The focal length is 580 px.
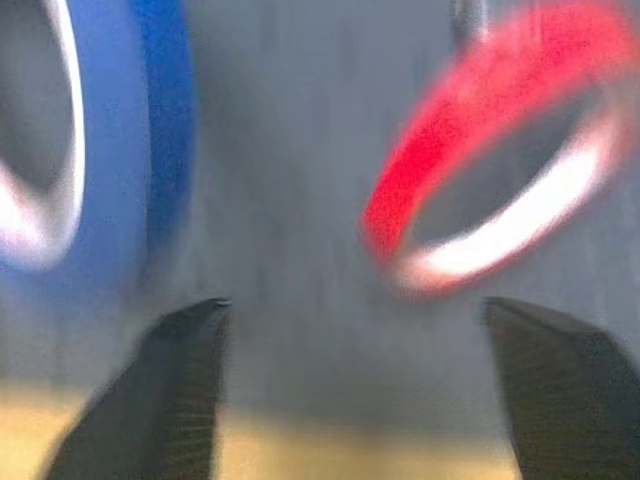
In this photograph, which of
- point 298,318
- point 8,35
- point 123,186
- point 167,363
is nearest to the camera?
point 167,363

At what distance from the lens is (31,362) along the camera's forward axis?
0.817 ft

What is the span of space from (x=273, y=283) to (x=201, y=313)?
0.459ft

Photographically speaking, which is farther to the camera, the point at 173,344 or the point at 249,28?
the point at 249,28

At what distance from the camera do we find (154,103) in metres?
0.10

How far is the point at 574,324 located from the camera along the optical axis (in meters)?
0.09

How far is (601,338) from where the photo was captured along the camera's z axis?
8.1cm

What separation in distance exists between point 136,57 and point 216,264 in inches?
5.18

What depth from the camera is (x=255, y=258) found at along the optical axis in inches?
8.65

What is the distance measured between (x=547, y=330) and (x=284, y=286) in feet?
0.50

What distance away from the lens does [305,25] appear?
0.562ft

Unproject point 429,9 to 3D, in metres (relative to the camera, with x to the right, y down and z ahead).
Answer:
(0.032, -0.067, 0.171)

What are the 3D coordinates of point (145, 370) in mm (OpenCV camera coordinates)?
(-22, 17, 73)

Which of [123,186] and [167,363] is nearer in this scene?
[167,363]

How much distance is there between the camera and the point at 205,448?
8.1 cm

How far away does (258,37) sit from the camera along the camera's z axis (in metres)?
0.17

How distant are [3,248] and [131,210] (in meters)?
0.06
